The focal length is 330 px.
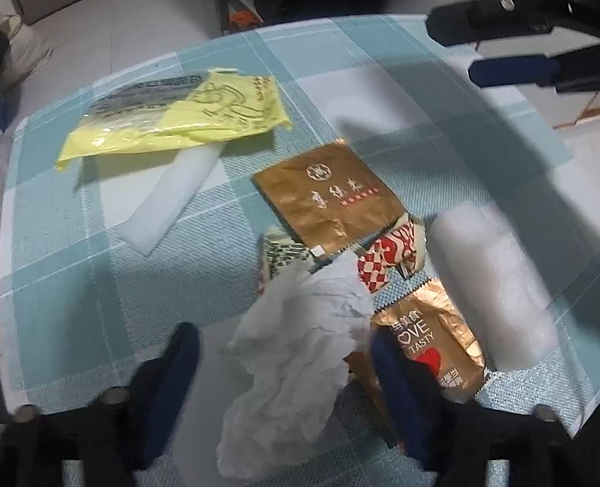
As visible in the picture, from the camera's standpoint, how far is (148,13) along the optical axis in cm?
107.5

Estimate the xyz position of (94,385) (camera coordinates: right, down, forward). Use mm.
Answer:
(-93, 65, 118)

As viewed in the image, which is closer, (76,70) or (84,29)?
(76,70)

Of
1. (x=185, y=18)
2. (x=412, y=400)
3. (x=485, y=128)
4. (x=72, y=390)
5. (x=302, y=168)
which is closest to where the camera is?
(x=412, y=400)

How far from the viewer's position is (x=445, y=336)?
136 millimetres

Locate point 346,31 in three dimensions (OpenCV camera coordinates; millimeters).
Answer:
(43, -186, 244)

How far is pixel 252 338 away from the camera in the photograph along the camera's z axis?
0.12 m

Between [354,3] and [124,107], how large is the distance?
367 mm

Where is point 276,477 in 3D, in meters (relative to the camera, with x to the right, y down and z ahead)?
(-0.009, 0.096, 0.111)

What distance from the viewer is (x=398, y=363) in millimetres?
90

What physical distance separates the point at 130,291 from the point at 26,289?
70mm

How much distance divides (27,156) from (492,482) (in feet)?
1.15

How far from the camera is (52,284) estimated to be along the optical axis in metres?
0.14

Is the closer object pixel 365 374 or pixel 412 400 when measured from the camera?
pixel 412 400

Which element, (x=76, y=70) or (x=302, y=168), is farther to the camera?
(x=76, y=70)

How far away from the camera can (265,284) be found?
5.51 inches

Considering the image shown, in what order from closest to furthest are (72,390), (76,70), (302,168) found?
(72,390)
(302,168)
(76,70)

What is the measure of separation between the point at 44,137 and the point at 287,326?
224 mm

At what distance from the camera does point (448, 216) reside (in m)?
0.15

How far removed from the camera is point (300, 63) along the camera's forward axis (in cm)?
21.9

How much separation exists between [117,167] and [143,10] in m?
1.51

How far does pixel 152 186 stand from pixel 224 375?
0.11 m

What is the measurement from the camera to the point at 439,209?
171mm
